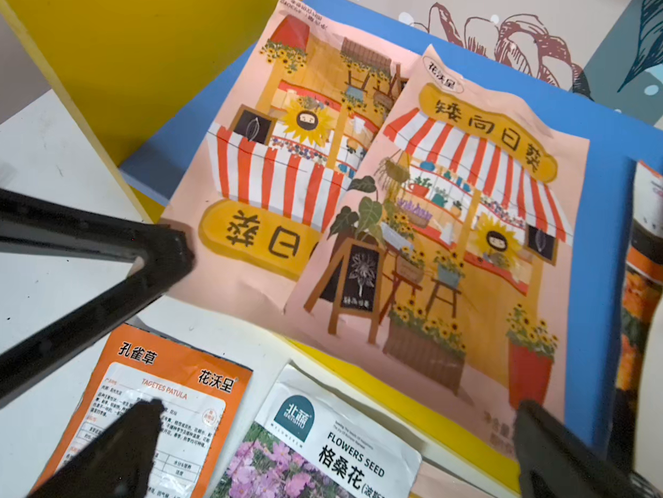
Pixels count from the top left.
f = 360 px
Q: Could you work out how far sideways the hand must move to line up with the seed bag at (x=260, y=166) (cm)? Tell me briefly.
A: From here, 3.2cm left.
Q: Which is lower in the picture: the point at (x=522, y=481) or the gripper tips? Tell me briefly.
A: In the picture, the point at (x=522, y=481) appears lower than the gripper tips.
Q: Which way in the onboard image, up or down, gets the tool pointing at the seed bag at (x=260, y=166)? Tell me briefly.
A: Direction: up.
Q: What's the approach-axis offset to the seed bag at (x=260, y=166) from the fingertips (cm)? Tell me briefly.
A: 8.7cm ahead.
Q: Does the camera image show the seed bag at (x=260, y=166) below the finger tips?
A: No.
